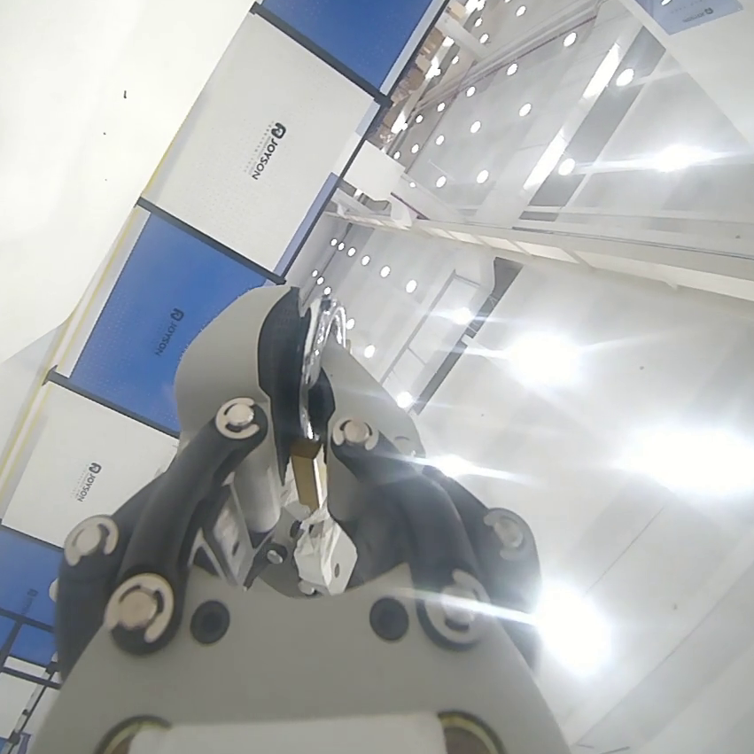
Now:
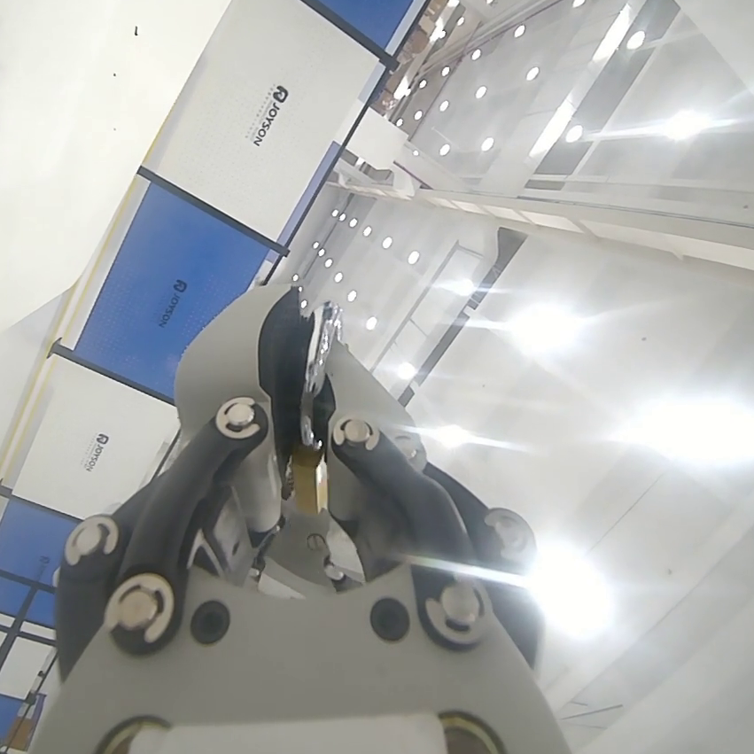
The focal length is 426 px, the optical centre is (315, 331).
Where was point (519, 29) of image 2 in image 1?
[512, 67]
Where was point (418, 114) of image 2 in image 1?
[415, 148]
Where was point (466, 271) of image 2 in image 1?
[463, 300]
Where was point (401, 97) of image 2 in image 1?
[399, 131]
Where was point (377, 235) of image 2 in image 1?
[375, 264]
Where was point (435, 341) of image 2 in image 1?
[433, 369]
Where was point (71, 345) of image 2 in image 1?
[66, 372]
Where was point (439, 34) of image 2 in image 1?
[435, 72]
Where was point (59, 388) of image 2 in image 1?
[53, 416]
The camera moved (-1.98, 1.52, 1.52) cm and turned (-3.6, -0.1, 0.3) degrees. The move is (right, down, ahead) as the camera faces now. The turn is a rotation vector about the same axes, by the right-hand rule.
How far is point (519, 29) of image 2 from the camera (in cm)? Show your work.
Match in image 1: (512, 67)
Lens distortion: too large to triangulate
Depth ≈ 534.1 cm
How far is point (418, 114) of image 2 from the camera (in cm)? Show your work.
Match in image 1: (415, 148)
Lens distortion: small
Corrected for the turn = (415, 148) rotated by (3.6, 0.1, -0.3) degrees = (418, 115)
Shift in y = 115 − 114 = 1 px, too small to triangulate
Depth ≈ 672.9 cm
